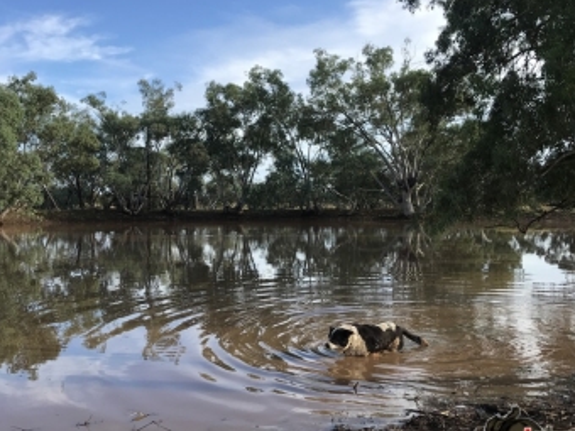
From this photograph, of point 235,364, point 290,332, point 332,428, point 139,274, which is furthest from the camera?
point 139,274

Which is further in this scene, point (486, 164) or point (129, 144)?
point (129, 144)

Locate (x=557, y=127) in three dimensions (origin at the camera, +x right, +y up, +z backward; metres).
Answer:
(2.50, 0.82, -5.60)

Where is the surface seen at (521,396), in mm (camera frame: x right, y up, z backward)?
(2151, -1673, -5530)

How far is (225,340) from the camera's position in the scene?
7.80 meters

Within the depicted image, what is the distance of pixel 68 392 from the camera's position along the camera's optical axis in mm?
5573

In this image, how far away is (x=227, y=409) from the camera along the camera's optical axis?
16.9 ft

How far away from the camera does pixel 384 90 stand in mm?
37158

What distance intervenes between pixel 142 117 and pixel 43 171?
981 cm

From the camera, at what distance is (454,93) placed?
7632mm

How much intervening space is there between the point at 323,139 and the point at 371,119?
505cm

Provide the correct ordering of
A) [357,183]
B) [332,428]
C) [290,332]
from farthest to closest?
[357,183] → [290,332] → [332,428]

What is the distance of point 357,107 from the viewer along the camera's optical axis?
38.8m

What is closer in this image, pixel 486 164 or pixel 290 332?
pixel 486 164

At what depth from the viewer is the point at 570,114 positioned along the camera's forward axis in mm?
5391

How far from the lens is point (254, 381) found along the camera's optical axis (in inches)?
237

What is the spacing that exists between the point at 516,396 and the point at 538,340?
8.83 ft

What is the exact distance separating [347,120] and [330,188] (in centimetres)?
697

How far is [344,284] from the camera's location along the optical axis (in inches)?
507

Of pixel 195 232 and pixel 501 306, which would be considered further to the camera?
pixel 195 232

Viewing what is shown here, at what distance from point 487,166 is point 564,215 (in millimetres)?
34609

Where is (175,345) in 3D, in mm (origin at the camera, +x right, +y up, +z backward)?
(-1506, -1740, -7576)

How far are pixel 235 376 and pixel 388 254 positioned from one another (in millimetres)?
14706
